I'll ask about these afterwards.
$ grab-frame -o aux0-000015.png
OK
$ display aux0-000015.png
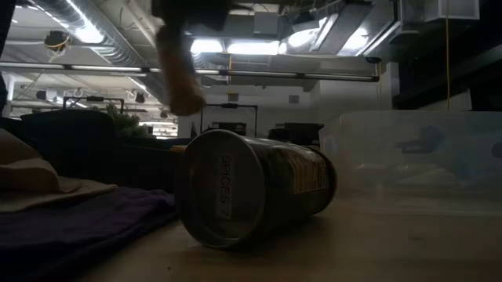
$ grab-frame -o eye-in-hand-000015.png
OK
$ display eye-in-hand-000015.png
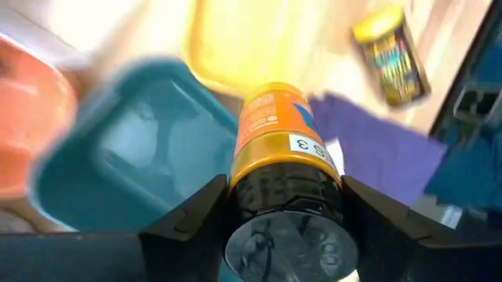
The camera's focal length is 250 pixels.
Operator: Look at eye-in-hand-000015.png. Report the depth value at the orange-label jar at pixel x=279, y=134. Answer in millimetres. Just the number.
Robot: 99
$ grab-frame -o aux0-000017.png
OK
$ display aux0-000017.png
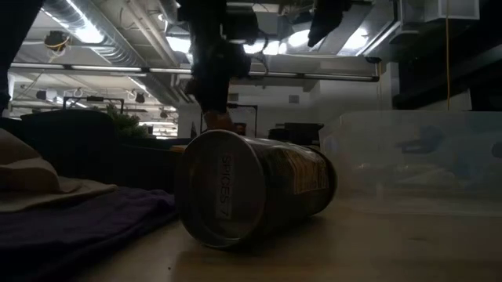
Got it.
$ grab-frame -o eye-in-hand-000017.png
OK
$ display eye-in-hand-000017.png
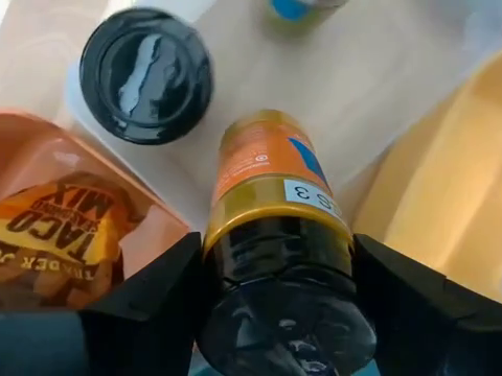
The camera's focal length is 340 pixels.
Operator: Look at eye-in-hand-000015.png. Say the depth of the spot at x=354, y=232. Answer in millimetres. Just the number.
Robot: 86
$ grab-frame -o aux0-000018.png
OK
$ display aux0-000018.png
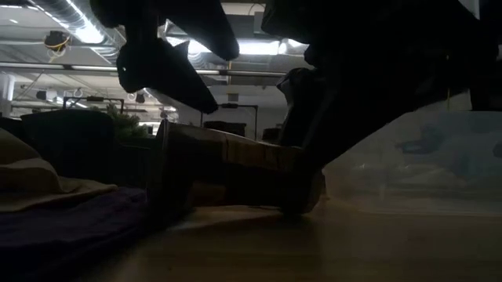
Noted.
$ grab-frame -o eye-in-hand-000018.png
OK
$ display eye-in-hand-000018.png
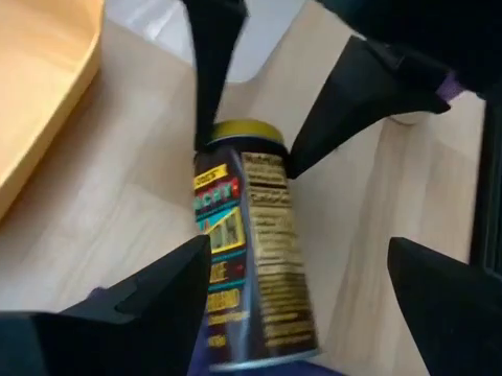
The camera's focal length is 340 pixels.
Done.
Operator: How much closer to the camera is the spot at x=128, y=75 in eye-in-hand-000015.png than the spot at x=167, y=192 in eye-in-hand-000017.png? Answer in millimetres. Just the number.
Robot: 27
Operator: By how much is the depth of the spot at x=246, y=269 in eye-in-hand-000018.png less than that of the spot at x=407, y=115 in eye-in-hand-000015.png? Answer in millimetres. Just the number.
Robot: 210
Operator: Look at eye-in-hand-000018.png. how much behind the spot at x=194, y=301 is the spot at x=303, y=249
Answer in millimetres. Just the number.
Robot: 116
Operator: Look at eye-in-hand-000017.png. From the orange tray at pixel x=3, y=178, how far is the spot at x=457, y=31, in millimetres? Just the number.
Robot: 301
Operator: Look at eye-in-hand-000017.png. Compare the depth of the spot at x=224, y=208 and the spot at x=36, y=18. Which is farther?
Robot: spot at x=36, y=18
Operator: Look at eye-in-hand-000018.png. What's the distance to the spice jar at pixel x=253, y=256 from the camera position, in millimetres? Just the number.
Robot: 139
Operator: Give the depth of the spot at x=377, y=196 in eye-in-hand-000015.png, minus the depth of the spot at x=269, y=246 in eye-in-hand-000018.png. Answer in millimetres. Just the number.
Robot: -59
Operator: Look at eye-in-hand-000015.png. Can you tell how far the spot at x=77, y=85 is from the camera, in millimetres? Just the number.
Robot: 223
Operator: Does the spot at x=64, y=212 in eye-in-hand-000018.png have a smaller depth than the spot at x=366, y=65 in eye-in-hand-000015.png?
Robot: Yes
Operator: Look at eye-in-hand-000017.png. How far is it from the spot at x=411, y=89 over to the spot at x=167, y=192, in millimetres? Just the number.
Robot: 178
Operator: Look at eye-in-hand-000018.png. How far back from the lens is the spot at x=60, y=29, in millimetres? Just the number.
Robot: 197
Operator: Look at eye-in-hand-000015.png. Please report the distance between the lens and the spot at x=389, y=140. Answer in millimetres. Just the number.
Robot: 341
